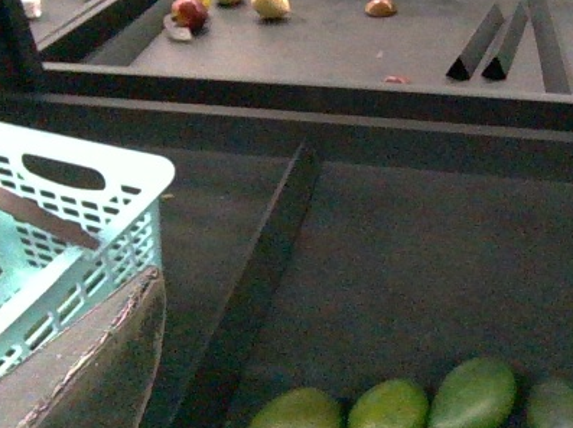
[request] How far the fingers are from the avocado at pixel (475, 397)?
[reply] Around 16.6 in to the avocado at pixel (475, 397).
